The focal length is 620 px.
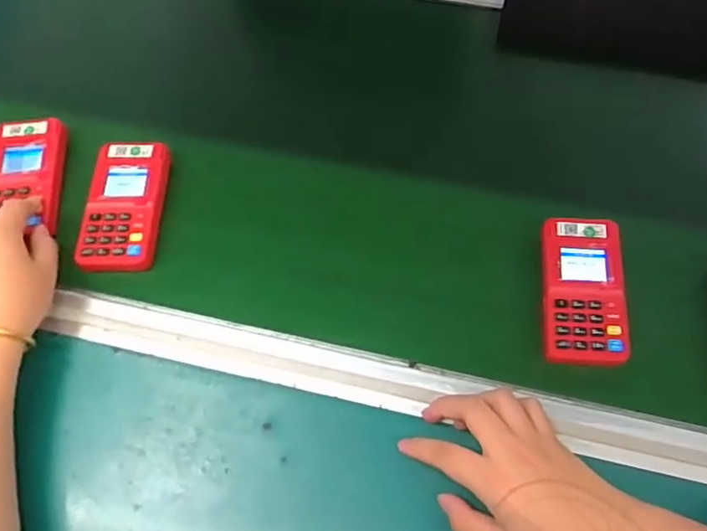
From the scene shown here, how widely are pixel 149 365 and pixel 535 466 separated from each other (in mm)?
305

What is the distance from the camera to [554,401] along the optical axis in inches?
18.47

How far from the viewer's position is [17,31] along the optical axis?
1.60m

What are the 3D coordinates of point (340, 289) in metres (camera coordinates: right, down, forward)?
(-0.011, 0.021, 0.535)

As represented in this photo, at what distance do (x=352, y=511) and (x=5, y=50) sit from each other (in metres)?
1.63

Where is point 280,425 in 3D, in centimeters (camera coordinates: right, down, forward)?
(-5.4, 12.0, 47.0)

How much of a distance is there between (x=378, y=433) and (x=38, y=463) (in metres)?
0.25

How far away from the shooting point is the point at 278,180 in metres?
0.56

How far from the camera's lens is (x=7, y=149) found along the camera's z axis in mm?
588

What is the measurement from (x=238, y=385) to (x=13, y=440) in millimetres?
160

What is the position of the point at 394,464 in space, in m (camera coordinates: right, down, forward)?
(0.030, 0.143, 0.444)

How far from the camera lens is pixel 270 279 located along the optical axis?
554 millimetres

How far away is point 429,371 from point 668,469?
188mm

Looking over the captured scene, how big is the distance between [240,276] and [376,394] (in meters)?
0.17

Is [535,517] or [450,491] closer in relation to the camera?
[535,517]

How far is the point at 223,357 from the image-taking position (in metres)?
0.50

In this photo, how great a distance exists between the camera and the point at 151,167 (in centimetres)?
56.7

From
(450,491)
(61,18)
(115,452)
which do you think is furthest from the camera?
(61,18)

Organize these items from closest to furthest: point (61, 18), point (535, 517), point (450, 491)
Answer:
point (535, 517), point (450, 491), point (61, 18)

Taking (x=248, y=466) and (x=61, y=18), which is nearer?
(x=248, y=466)

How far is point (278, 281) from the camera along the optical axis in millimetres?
552

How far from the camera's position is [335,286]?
537 mm

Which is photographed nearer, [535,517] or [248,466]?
[535,517]
